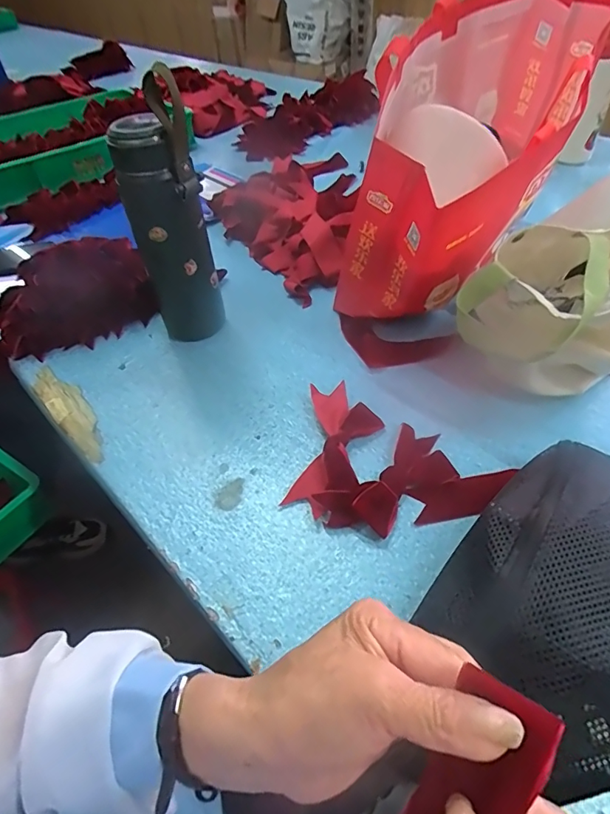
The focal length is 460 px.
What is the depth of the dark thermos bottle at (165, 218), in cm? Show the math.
Edges: (153, 64), (209, 338)
Actual span ≈ 32.6 cm
Span in the image = √((209 − 153)² + (338 − 64)²) = 280 px
Depth = focal length × actual span / span in the image = 460 × 32.6 / 280 = 53.6 cm
